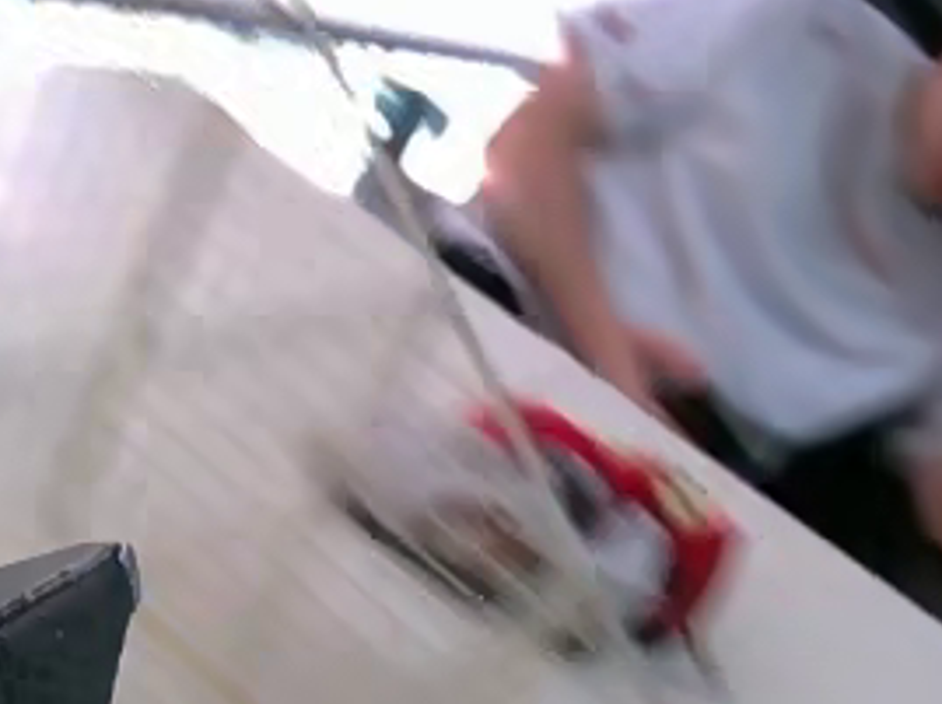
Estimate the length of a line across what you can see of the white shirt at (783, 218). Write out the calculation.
Actual size ≈ 24.8 cm
Endpoints: (618, 311), (899, 153)
Apparent size = sqrt((899 - 618)^2 + (311 - 153)^2) = 322 px
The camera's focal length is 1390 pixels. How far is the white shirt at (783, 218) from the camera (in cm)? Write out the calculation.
Distance = focal length * actual size / apparent size = 1390 * 24.8 / 322 = 107.1 cm
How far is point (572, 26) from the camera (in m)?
1.06
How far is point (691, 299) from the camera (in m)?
1.06
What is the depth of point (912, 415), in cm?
110.5
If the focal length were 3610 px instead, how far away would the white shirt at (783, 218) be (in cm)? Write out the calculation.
Distance = focal length * actual size / apparent size = 3610 * 24.8 / 322 = 278.0 cm
